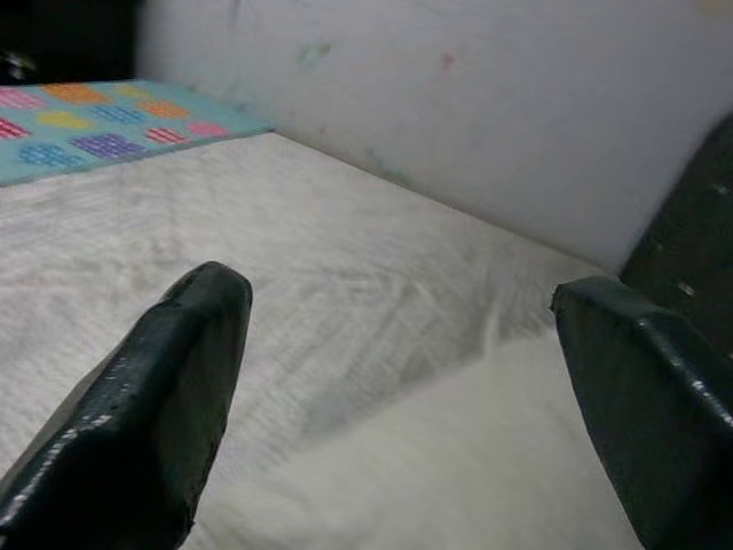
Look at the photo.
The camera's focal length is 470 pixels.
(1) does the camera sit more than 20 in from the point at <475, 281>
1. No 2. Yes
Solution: 2
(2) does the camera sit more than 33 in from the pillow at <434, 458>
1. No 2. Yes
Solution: 1
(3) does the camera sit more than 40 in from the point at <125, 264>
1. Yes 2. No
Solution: 2
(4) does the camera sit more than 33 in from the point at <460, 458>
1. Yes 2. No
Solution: 2
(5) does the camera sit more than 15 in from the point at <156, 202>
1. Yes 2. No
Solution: 1
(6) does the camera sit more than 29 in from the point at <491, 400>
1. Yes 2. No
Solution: 2
